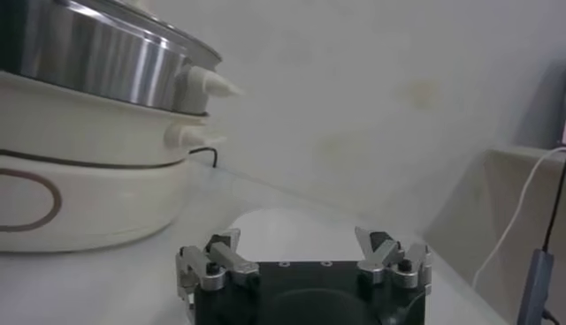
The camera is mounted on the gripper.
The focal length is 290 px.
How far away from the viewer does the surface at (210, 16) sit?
About 649 millimeters
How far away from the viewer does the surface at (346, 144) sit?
About 685 millimeters
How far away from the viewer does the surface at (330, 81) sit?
About 662 millimeters
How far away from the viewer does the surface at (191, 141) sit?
About 287 millimeters
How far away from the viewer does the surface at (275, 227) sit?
About 439 millimeters
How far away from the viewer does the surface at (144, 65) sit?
About 243 millimeters
